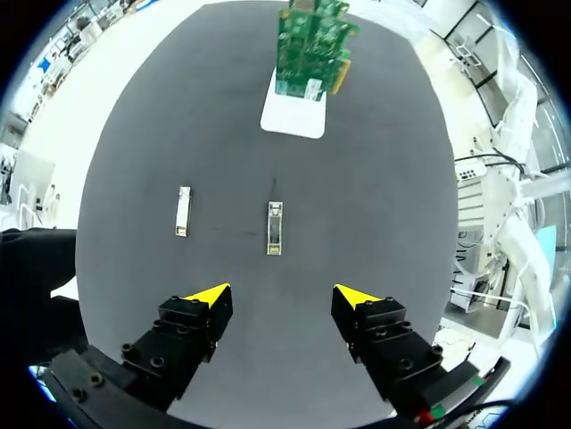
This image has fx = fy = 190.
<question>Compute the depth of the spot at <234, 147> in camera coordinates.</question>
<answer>21.5cm</answer>
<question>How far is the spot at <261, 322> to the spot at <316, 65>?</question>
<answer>28.3cm</answer>
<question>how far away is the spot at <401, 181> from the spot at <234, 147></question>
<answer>23.3cm</answer>
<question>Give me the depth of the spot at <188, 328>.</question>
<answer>6.4cm</answer>
